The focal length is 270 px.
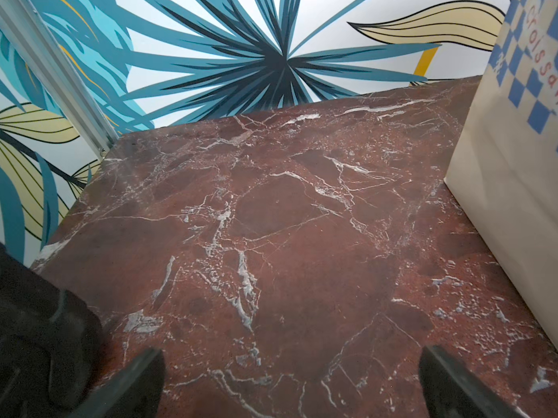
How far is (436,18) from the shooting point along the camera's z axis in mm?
351

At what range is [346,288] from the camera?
0.200 meters

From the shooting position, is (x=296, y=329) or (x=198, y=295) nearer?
(x=296, y=329)

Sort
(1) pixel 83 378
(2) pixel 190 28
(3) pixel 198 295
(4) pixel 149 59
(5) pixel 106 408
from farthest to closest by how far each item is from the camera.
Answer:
(4) pixel 149 59, (2) pixel 190 28, (3) pixel 198 295, (1) pixel 83 378, (5) pixel 106 408

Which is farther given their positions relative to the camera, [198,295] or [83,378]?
[198,295]

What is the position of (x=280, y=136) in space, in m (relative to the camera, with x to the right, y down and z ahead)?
(0.002, -0.088, 0.348)

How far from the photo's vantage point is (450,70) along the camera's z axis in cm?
39.3

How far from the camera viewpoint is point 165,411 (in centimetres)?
17.0

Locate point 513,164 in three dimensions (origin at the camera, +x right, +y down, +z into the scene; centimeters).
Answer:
(14.0, -2.5, 15.3)

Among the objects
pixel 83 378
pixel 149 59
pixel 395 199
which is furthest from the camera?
pixel 149 59

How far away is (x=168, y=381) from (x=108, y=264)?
0.420 ft

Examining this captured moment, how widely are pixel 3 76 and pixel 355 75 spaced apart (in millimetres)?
450

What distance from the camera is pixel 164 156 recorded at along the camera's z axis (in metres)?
0.364

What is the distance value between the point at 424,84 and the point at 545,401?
14.07 inches

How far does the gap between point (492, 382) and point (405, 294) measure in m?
0.062

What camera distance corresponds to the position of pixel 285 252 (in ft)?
0.757

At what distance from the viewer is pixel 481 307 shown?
174 millimetres

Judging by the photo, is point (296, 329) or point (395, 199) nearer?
point (296, 329)

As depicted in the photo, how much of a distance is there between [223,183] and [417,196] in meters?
0.202

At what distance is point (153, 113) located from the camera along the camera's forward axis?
440mm

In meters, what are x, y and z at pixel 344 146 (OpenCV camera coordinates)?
(0.077, -0.069, 0.312)

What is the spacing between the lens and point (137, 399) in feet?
0.272

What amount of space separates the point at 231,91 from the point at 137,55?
5.26 inches
